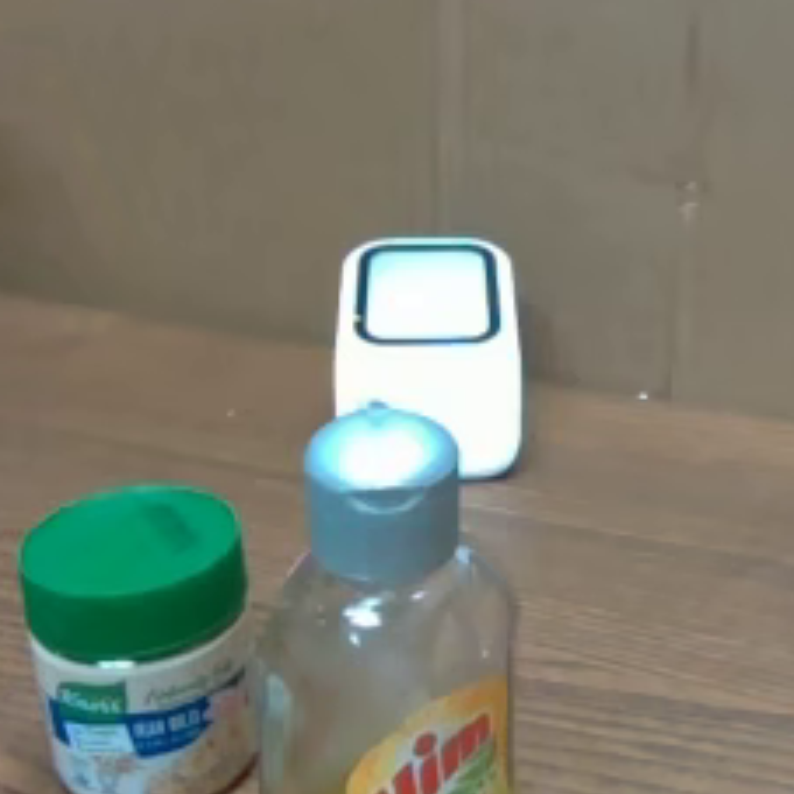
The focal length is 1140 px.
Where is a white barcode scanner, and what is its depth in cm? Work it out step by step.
Pixel: (424, 306)
Edge pixels: (337, 358), (519, 358)
Size in pixels = 519 - 337 = 182 px
True size ≈ 8.8 cm
Depth = focal length · true size / size in pixels = 1140 · 8.8 / 182 = 55.1 cm
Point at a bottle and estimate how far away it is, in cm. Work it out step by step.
Pixel: (386, 645)
Edge pixels: (264, 732), (508, 732)
Size in pixels = 508 - 264 = 244 px
True size ≈ 5.3 cm
Depth = focal length · true size / size in pixels = 1140 · 5.3 / 244 = 24.8 cm
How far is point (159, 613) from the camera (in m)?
0.32
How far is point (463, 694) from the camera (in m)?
0.24
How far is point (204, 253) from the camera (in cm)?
75.7
